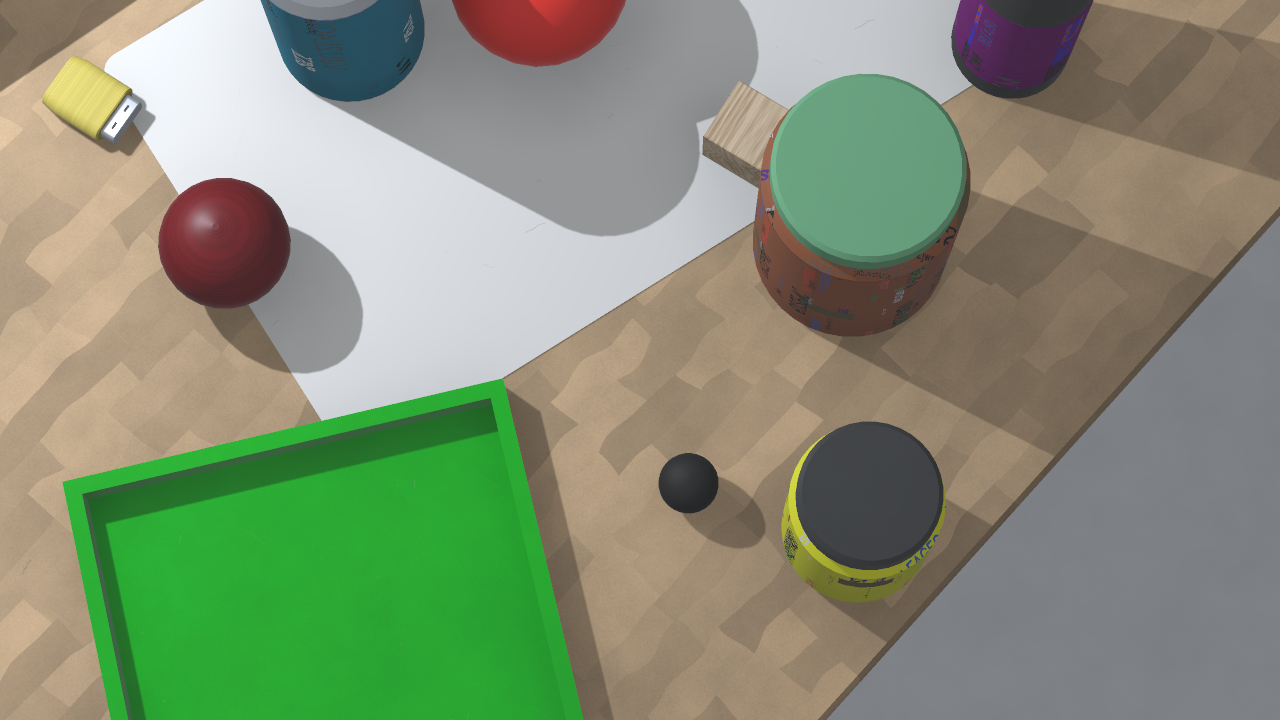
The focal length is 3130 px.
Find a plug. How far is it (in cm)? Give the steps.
Location: (92, 100)
Endpoints: (56, 77), (129, 124)
Size in the image = sqrt((129 - 56)**2 + (124 - 77)**2) = 87 px
True size ~ 3.9 cm
Depth = focal length * true size / size in the image = 3130 * 3.9 / 87 = 140.3 cm
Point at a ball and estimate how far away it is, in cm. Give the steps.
Location: (224, 243)
Endpoints: (158, 243), (290, 243)
Size in the image = 290 - 158 = 132 px
True size ~ 5.6 cm
Depth = focal length * true size / size in the image = 3130 * 5.6 / 132 = 132.8 cm
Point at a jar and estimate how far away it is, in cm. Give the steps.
Location: (859, 204)
Endpoints: (759, 188), (961, 222)
Size in the image = sqrt((961 - 759)**2 + (222 - 188)**2) = 205 px
True size ~ 8.3 cm
Depth = focal length * true size / size in the image = 3130 * 8.3 / 205 = 126.7 cm
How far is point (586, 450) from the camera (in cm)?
136.1
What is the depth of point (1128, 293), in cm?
137.5
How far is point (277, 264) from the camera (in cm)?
134.0
